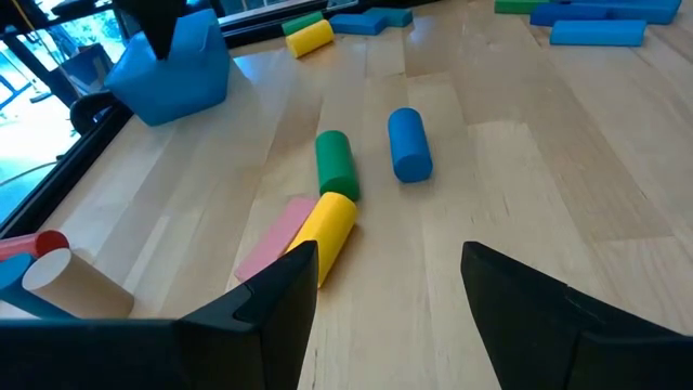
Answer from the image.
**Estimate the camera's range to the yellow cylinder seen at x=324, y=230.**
9.1 inches

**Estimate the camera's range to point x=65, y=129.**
103.8 inches

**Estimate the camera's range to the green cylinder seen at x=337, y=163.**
10.6 inches

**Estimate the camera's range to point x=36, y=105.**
118.1 inches

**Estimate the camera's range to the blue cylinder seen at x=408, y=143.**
10.3 inches

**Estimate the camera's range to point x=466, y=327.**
7.6 inches

